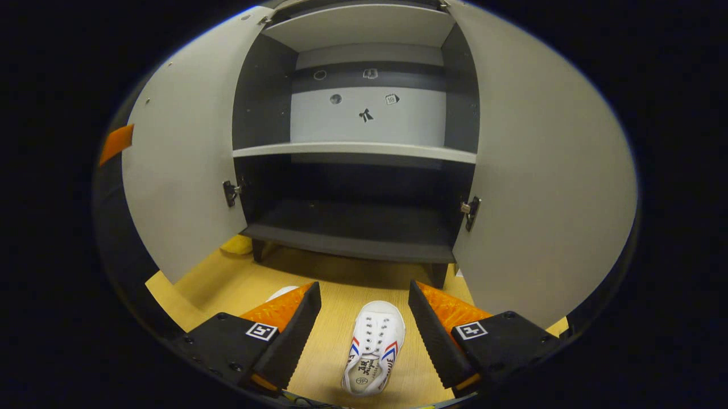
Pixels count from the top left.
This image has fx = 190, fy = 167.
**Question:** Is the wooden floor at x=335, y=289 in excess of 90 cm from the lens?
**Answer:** No

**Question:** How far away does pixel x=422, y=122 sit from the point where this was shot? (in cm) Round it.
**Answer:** 45 cm

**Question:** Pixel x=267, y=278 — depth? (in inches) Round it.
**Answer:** 14 in

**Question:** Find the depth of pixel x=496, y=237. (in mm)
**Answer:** 180 mm

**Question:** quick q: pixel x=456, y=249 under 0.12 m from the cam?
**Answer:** No

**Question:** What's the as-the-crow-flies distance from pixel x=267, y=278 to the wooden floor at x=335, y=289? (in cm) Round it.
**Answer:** 17 cm

